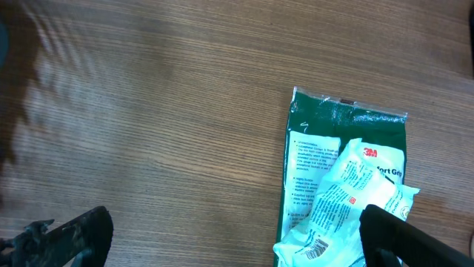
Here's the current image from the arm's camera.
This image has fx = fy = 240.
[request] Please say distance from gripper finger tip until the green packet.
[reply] approx. 18.8 cm
